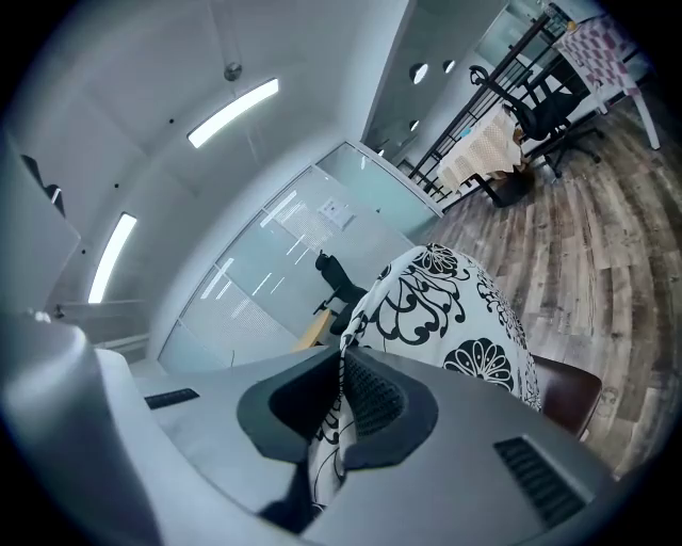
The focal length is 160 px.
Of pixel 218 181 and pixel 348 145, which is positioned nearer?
pixel 218 181

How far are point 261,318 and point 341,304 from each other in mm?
1187

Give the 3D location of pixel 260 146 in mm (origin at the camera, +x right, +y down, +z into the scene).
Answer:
(-1448, -2146, 2270)

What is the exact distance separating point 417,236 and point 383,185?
112.0 cm

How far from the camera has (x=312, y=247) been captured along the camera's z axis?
237.8 centimetres

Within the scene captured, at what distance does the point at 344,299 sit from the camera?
1.715 meters

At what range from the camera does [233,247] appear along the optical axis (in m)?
2.210

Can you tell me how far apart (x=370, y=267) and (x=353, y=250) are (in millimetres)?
370

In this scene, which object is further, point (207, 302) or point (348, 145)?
point (348, 145)

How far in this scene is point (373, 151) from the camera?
8.976 ft

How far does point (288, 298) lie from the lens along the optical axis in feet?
7.351

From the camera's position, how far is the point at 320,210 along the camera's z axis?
8.086ft

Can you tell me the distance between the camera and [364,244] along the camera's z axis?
2492 millimetres

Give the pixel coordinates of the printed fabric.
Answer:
[449,310]

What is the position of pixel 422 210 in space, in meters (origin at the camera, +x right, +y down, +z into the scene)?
(1.507, -1.091, 2.780)

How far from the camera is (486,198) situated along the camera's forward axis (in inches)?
63.69

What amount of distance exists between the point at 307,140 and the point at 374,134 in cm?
312.7
